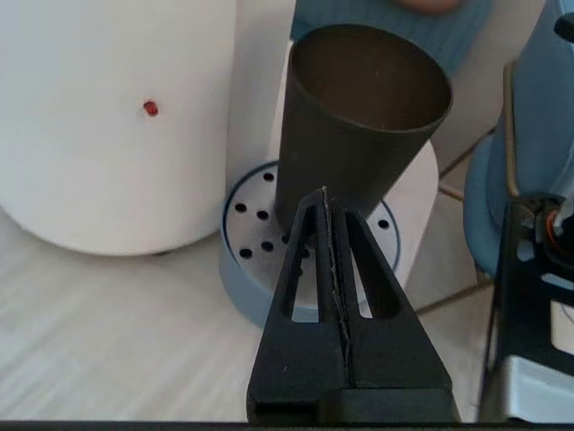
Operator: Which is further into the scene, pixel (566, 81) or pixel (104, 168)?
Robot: pixel (566, 81)
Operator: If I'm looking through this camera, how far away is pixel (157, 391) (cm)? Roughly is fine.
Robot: 23
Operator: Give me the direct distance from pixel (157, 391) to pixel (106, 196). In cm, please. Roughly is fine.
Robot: 12
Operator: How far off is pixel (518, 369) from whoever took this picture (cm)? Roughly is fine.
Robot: 33
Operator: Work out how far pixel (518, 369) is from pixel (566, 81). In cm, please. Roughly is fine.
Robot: 49
